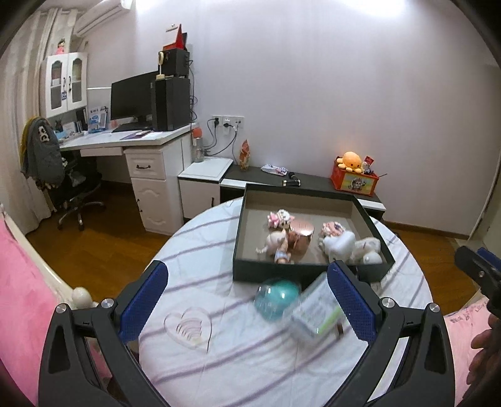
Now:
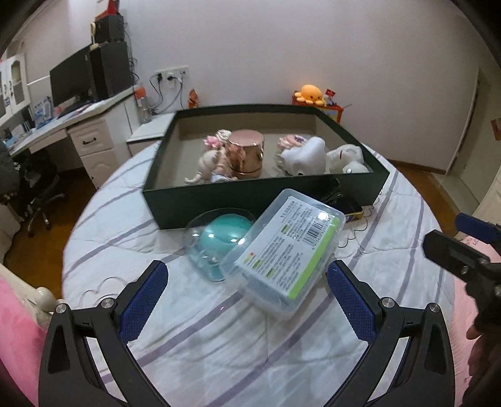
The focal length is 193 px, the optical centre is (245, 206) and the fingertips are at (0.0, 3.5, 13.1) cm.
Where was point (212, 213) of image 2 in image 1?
[275, 279]
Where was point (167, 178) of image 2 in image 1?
[241, 244]
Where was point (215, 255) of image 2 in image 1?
[275, 307]
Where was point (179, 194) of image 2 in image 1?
[257, 265]
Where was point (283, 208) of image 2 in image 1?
[321, 286]
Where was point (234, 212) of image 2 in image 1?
[289, 279]
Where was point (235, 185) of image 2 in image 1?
[294, 266]
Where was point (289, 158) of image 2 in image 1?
[328, 245]
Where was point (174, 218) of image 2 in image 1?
[248, 278]
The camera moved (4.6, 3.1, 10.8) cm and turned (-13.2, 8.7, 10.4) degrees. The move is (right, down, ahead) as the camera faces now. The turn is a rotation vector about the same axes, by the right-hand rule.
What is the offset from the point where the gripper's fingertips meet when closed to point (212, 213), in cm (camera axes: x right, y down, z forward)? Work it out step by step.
Match in image 1: (275, 279)
Lens distortion: too large to triangulate
Estimated depth ≈ 17.8 cm
Right of the camera = (x - centre x) × depth / focal length = (212 - 245) × 17.8 / 193 = -3.0 cm
Down from the camera = (y - centre y) × depth / focal length = (213 - 206) × 17.8 / 193 = 0.6 cm
From the fingertips = (right, down, depth) - fingertips = (-3.0, 0.6, 17.8) - (0.0, 3.5, 13.1) = (-3.0, -2.9, 4.7) cm
If I closed now, would that point be between the fingertips? no
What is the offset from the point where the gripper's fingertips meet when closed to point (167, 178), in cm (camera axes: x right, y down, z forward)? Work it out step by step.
Match in image 1: (241, 244)
Lens distortion: too large to triangulate
Estimated depth ≈ 23.3 cm
Right of the camera ≈ -10.2 cm
Down from the camera ≈ -3.6 cm
From the fingertips = (right, down, depth) - fingertips = (-10.2, -3.6, 23.3) - (0.0, 3.5, 13.1) = (-10.2, -7.1, 10.2) cm
If I closed now, would that point be between the fingertips? no
